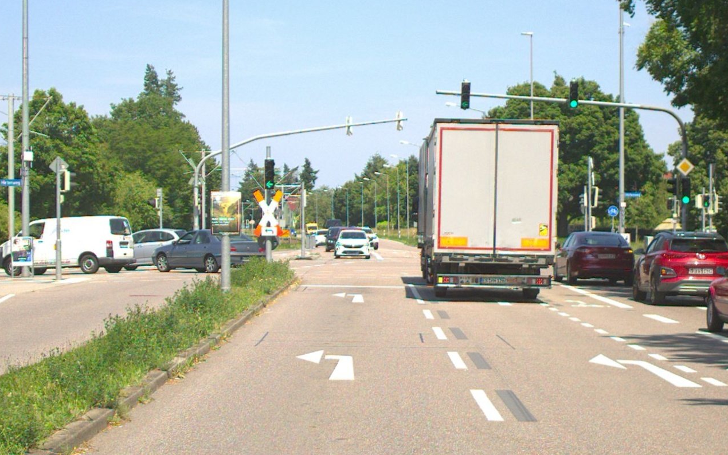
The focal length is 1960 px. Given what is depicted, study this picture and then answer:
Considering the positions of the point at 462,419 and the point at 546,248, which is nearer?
the point at 462,419

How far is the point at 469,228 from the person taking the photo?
132ft

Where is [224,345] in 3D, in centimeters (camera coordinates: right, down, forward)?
(-171, 144, 2410)

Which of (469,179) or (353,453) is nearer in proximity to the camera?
(353,453)

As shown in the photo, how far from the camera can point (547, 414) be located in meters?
16.3

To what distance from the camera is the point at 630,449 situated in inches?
550

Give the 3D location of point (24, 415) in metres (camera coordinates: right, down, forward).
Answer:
(-2.41, 1.33, 13.94)

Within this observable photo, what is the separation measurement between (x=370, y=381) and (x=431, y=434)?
479 centimetres

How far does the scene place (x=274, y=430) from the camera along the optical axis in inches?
587

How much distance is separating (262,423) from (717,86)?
41.1 metres

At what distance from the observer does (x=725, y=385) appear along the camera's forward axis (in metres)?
19.9

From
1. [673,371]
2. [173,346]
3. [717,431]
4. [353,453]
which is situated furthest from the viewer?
[673,371]

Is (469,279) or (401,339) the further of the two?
(469,279)

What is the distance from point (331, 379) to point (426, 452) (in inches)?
251

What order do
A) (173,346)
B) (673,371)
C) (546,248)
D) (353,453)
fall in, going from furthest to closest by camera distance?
(546,248) > (673,371) > (173,346) > (353,453)

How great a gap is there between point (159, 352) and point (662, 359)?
7268mm

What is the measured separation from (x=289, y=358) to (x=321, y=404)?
19.6 ft

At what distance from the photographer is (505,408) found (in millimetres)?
16926

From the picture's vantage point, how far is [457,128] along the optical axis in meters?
39.8

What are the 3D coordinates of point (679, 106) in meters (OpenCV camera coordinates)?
(9.74, -3.71, 60.78)

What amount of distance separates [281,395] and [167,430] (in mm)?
3151

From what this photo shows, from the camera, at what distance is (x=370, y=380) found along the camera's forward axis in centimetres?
2001

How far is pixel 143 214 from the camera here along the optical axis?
66925mm
